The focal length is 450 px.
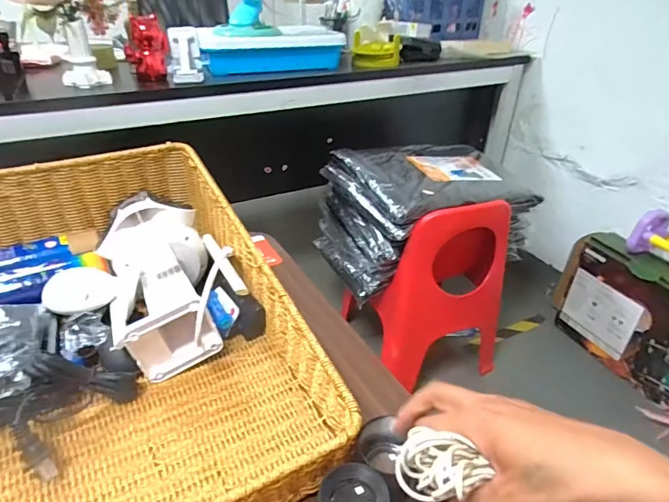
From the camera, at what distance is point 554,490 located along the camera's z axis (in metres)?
0.261

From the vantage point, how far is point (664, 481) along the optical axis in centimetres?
24.4

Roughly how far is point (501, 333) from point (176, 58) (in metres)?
1.269

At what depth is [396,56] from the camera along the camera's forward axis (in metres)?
1.217

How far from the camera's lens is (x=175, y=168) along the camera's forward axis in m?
0.638

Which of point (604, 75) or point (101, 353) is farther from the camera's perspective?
point (604, 75)

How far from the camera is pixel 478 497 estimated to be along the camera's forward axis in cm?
29.2

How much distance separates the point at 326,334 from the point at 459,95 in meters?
1.264

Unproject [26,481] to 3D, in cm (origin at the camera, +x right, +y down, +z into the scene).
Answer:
(-25.6, 19.1, 36.9)

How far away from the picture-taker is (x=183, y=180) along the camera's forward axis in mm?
653

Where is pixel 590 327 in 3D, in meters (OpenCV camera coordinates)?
(0.765, 0.227, 1.337)

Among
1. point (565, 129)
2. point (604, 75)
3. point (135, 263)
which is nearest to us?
point (135, 263)

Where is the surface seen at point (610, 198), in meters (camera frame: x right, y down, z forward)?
(0.811, -0.156, 1.317)

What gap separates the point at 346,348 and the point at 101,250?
11.86 inches

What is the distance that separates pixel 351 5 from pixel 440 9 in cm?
31.1

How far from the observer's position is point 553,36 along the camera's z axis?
1.347 m

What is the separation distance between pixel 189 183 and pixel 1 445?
38.6 centimetres

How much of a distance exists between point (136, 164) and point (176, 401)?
0.336m

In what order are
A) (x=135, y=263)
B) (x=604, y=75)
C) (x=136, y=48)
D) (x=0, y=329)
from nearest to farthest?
(x=0, y=329) < (x=135, y=263) < (x=136, y=48) < (x=604, y=75)

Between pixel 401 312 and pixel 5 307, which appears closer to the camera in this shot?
pixel 5 307

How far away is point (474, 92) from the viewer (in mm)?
1513

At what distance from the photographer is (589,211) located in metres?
1.381

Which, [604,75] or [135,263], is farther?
[604,75]
